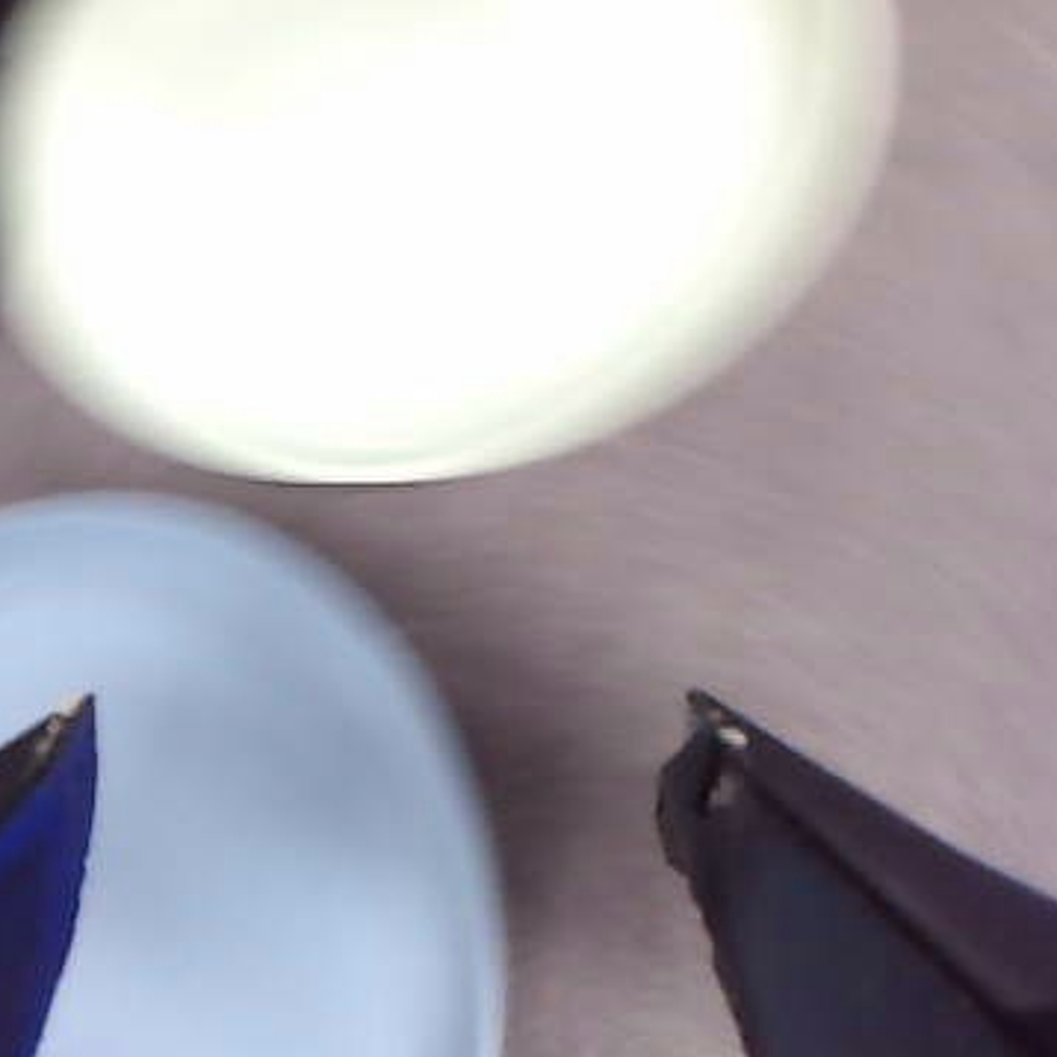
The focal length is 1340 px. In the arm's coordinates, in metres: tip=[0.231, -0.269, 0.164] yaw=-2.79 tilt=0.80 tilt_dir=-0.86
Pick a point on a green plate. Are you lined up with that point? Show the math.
Green plate: at (426, 116)
Where the gripper would land if lowered straight down: (651, 874)
Gap right in the picture ≈ -0.039 m
Gap up in the picture ≈ 0.181 m
Picture right, in the arm's axes = (cos(yaw), sin(yaw)) = (cos(-2.79), sin(-2.79)) = (-0.939, -0.344)
Picture up, in the arm's axes = (-sin(yaw), cos(yaw)) = (0.344, -0.939)
Move = gap right × picture right + gap up × picture up = -0.039 × (-0.939, -0.344) + 0.181 × (0.344, -0.939) = (0.099, -0.157) m
New position = tip + move = (0.231, -0.269) + (0.099, -0.157) = (0.330, -0.426) m
Distance to move = √(0.099² + (-0.157)²) = 0.186 m
Lined up (within 0.02 m)? 0.186 ≥ 0.02, so no
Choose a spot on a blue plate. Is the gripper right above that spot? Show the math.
Blue plate: at (222, 857)
Where the gripper would land if lowered straight down: (651, 874)
Gap right in the picture ≈ -0.093 m
Gap up in the picture ≈ 0.006 m
Picture right, in the arm's axes = (cos(yaw), sin(yaw)) = (cos(-2.79), sin(-2.79)) = (-0.939, -0.344)
Picture up, in the arm's axes = (-sin(yaw), cos(yaw)) = (0.344, -0.939)
Move = gap right × picture right + gap up × picture up = -0.093 × (-0.939, -0.344) + 0.006 × (0.344, -0.939) = (0.089, 0.026) m
New position = tip + move = (0.231, -0.269) + (0.089, 0.026) = (0.320, -0.243) m
Distance to move = √(0.089² + 0.026²) = 0.093 m
Lined up (within 0.02 m)? 0.093 ≥ 0.02, so no
